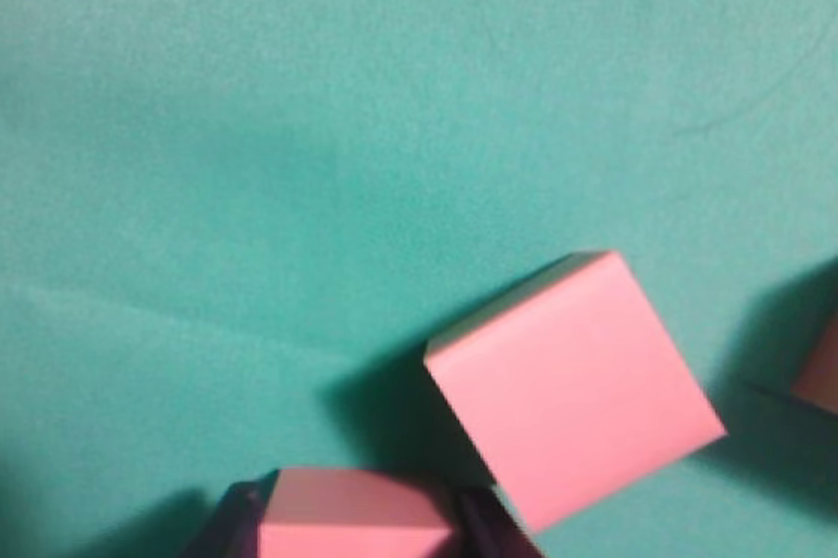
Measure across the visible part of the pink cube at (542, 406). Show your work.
Actual size ≈ 3.1 cm
Opposite edges: (476, 446), (666, 333)
Apparent size = sqrt((666 - 476)^2 + (446 - 333)^2) = 221 px
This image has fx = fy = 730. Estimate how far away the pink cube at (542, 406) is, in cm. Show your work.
Depth = focal length * actual size / apparent size = 730 * 3.1 / 221 = 10.2 cm
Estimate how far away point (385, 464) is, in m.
0.14
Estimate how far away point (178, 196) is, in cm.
14.2
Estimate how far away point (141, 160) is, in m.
0.14
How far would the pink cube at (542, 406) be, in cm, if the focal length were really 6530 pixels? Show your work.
Depth = focal length * actual size / apparent size = 6530 * 3.1 / 221 = 91.6 cm
